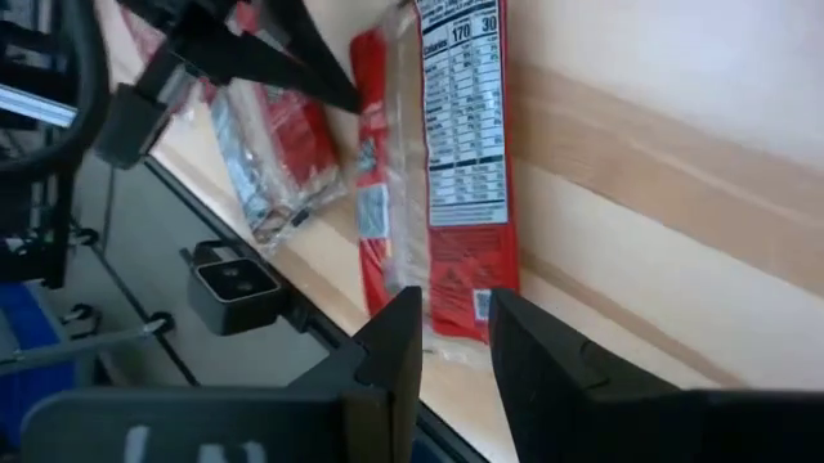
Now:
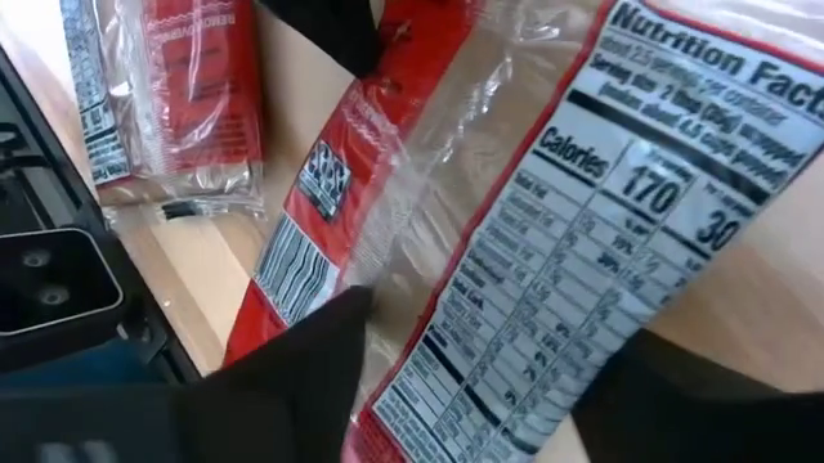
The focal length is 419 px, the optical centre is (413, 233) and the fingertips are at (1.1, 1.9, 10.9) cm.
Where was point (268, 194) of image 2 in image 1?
[348, 184]
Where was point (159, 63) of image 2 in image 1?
[277, 142]
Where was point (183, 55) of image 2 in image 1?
[286, 131]
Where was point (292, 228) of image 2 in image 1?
[363, 192]
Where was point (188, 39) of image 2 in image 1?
[287, 122]
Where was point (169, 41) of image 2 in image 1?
[278, 126]
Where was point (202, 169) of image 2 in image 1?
[308, 183]
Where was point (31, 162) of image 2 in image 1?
[217, 245]
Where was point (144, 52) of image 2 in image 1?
[268, 139]
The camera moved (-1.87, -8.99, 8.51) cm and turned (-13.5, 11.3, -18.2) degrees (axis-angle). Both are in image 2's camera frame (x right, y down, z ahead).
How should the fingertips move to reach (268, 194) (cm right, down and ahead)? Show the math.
Match in image 1: (348, 184)
Lens distortion: small
With the camera's turn undone = (348, 184) rotated by (13.5, -11.3, 18.2) degrees = (291, 41)
Disparity in y = 41 − 194 = -153 px
Pixels from centre = 41 − 233 = -192 px
Depth = (focal length × move down − pixels from centre × move ahead) / disparity = (419 × (-8.99) − (-192) × 8.51) / (-153) = (-3766.81 − (-1633.92)) / (-153) = -2132.89 / (-153) = 13.9 cm
Right of the camera = (x − centre x) × depth / focal length = (268 − 413) × 13.9 / 419 = -4.8 cm
Down from the camera = (y − centre y) × depth / focal length = (194 − 233) × 13.9 / 419 = -1.3 cm
From the fingertips = (right, down, depth) − fingertips = (-4.8, -1.3, 13.9) − (1.1, 1.9, 10.9) = (-5.9, -3.2, 3.0) cm
Between the fingers? no
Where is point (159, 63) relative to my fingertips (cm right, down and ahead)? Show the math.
Match in image 1: (277, 142)
Lens distortion: small
With the camera's turn undone = (277, 142) rotated by (13.5, -11.3, 18.2) degrees = (220, -43)
Disparity in y = -43 − 63 = -106 px
Pixels from centre = -43 − 233 = -276 px
Depth = (focal length × move down − pixels from centre × move ahead) / disparity = (419 × (-8.99) − (-276) × 8.51) / (-106) = (-3766.81 − (-2348.76)) / (-106) = -1418.05 / (-106) = 13.4 cm
Right of the camera = (x − centre x) × depth / focal length = (159 − 413) × 13.4 / 419 = -8.1 cm
Down from the camera = (y − centre y) × depth / focal length = (63 − 233) × 13.4 / 419 = -5.4 cm
From the fingertips = (right, down, depth) − fingertips = (-8.1, -5.4, 13.4) − (1.1, 1.9, 10.9) = (-9.2, -7.3, 2.5) cm
Between the fingers? no
